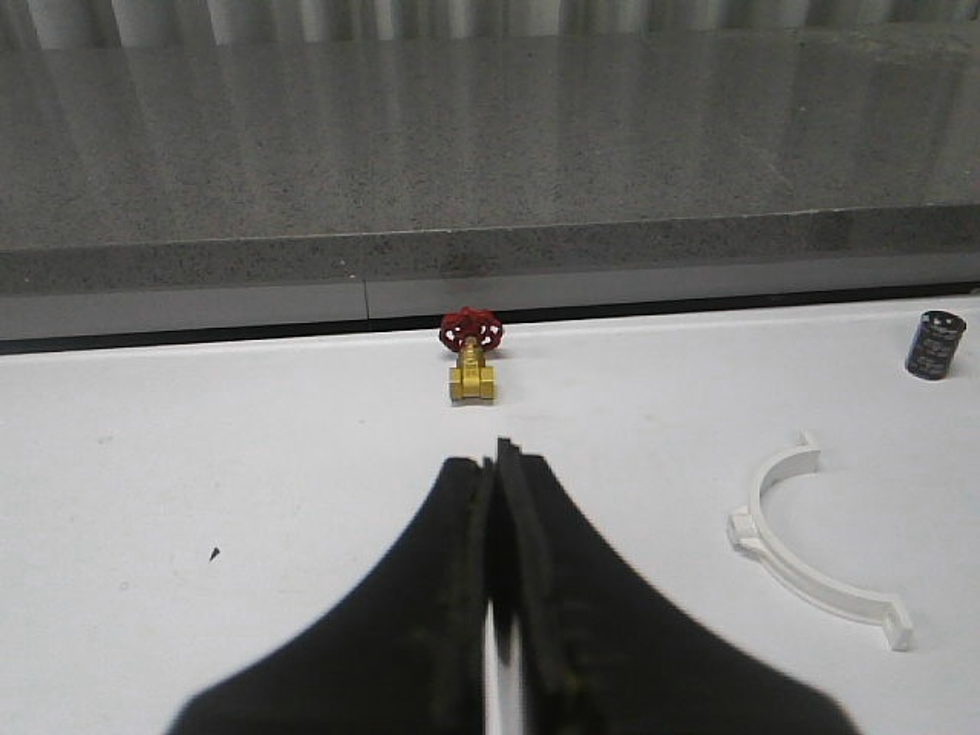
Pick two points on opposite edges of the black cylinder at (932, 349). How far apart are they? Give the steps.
Real size ≈ 5.2 cm
Edges: (922, 376), (947, 312)
Apparent size = √((947 - 922)² + (376 - 312)²) = 69 px
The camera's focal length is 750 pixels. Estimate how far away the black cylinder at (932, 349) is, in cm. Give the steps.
Depth = focal length · real size / apparent size = 750 · 5.2 / 69 = 56.5 cm
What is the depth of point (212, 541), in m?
0.463
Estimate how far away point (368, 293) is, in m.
0.625
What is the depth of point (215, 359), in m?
0.619
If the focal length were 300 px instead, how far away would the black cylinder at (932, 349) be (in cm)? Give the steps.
Depth = focal length · real size / apparent size = 300 · 5.2 / 69 = 22.6 cm
